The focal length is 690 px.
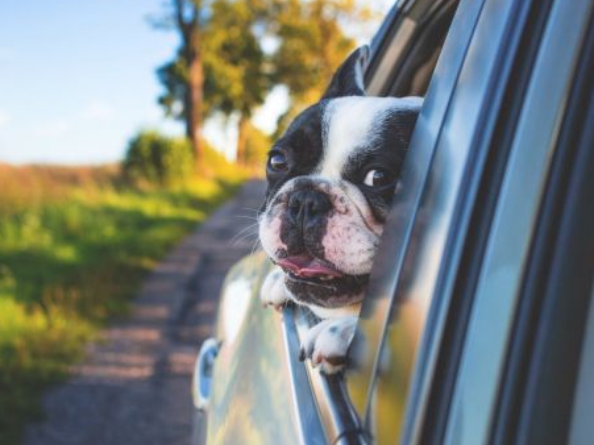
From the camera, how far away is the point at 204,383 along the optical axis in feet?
7.71

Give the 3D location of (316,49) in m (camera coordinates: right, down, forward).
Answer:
(0.75, -6.58, 26.22)

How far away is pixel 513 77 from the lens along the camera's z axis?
929 mm

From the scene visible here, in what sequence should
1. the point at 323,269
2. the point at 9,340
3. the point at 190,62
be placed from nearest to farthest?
the point at 323,269 → the point at 9,340 → the point at 190,62

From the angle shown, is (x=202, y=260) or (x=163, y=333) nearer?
(x=163, y=333)

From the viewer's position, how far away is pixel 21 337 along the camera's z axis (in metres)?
5.08

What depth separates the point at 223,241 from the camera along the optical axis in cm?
1059

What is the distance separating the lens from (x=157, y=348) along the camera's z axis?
5.49 metres

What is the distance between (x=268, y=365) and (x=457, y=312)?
2.73ft

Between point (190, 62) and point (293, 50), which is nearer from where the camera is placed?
point (190, 62)

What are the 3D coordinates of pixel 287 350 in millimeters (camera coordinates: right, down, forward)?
(-22, 301, 1619)

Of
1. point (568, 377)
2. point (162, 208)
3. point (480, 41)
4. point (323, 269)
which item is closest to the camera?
point (568, 377)

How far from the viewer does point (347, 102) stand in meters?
1.74

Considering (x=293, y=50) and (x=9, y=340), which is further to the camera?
(x=293, y=50)

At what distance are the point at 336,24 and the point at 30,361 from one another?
23000mm

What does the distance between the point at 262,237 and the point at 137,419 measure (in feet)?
9.86

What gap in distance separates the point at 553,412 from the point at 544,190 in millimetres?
257

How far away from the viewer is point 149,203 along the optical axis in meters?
13.1

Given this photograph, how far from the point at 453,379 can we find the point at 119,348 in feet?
16.0

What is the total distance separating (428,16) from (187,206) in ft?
41.2

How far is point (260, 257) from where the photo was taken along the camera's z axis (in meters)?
2.60

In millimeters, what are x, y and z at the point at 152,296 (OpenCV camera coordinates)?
(-1490, 766, 7039)

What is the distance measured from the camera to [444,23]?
7.34 feet
